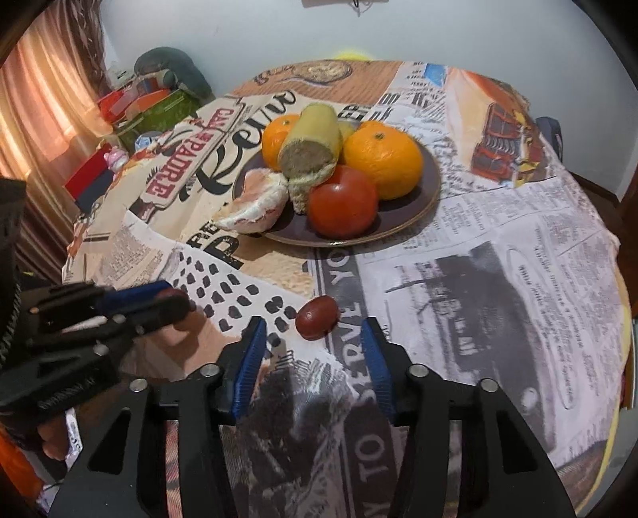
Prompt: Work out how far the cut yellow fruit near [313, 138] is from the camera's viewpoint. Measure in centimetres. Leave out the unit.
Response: 12

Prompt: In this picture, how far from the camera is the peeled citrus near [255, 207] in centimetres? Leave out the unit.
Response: 16

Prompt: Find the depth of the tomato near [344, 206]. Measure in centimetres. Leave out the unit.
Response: 15

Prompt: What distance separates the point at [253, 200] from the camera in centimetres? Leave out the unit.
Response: 17

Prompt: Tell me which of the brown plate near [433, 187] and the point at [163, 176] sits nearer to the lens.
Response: brown plate near [433, 187]

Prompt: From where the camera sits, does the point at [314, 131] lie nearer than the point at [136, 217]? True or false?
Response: True.

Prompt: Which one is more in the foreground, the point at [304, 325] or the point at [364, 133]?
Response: point at [304, 325]

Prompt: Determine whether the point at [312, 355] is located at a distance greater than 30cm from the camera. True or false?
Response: False.

